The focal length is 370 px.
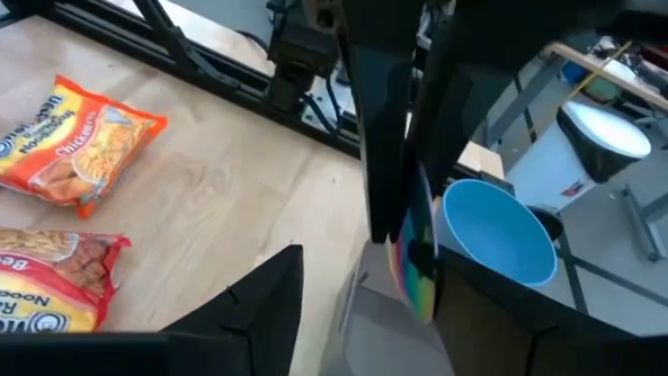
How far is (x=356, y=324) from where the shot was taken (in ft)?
1.18

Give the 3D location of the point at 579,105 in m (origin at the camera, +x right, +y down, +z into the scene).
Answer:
(1.218, -0.410, 1.815)

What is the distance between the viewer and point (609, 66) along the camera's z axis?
177.7 centimetres

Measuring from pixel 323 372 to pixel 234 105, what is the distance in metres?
0.37

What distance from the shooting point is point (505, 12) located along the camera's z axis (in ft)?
0.27

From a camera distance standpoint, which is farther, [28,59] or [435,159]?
[28,59]

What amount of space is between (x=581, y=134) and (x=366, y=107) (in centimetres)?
195.4

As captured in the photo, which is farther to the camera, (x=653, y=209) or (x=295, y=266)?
(x=653, y=209)

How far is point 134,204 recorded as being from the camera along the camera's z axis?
36.0 cm

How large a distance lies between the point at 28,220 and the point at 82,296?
111 millimetres

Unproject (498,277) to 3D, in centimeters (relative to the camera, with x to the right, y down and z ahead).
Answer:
(3.7, 2.0, 8.1)

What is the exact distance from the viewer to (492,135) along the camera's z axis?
2459 millimetres

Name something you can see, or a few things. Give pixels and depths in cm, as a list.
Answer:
- blue cup (495, 234): 46.9 cm

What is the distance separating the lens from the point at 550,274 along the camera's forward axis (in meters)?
0.40

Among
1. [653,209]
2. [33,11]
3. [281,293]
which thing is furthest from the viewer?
[653,209]

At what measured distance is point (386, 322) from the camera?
371 millimetres

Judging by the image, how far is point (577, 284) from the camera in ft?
6.11

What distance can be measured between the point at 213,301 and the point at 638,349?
0.06 m
